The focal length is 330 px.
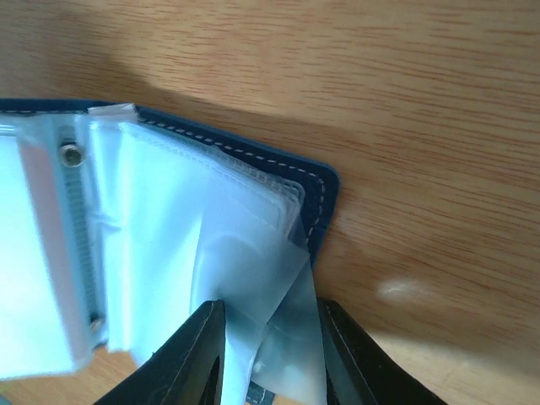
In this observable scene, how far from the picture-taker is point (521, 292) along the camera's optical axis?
0.070 metres

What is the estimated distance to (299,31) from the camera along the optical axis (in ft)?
0.231

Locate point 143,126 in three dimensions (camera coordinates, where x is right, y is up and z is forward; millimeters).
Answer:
(-34, 20, 89)

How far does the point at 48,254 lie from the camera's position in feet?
0.323

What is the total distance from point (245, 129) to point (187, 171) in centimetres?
1.9

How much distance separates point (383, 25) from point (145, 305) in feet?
0.354

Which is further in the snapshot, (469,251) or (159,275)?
(159,275)

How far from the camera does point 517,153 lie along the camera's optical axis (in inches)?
2.40

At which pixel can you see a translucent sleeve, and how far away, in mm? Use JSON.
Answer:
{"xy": [261, 296], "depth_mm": 88}

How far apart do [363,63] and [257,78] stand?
0.025 meters

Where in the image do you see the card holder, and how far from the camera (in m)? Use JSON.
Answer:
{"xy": [325, 190], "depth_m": 0.080}

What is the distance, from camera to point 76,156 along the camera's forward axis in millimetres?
93

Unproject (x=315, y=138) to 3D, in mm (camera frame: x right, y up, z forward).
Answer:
(11, 14, 78)

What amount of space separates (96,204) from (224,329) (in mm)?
55

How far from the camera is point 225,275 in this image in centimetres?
9.1

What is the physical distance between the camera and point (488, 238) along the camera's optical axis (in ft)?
0.227

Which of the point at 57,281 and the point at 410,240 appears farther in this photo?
the point at 57,281

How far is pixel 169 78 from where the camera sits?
9.0 centimetres
